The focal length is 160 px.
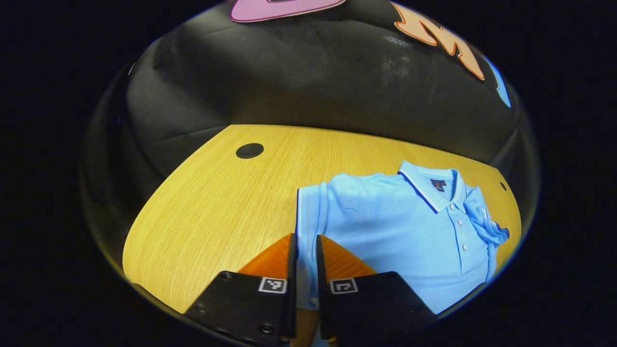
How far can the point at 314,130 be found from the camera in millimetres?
328

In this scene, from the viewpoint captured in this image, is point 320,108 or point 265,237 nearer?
point 265,237

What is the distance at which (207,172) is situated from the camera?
0.213m

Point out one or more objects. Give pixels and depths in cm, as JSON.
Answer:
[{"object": "light blue polo shirt", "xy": [395, 231], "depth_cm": 14.4}]

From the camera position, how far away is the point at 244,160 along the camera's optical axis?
0.786 ft

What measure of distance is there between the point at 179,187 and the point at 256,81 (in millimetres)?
276

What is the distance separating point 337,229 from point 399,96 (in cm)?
30.7

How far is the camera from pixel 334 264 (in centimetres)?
8.9

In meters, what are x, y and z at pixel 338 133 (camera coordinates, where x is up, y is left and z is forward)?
(0.104, -0.066, 0.320)

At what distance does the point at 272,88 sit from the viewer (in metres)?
0.269

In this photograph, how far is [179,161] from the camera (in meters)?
0.374

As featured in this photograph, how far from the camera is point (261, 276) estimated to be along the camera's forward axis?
2.73 inches

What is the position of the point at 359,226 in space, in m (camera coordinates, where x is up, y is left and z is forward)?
(-0.063, -0.056, 0.151)

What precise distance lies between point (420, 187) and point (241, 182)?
26.8cm

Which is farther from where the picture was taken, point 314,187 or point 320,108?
point 320,108

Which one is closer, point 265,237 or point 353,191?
point 265,237

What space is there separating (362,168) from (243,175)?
0.182 meters

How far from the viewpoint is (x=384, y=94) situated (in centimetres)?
24.3
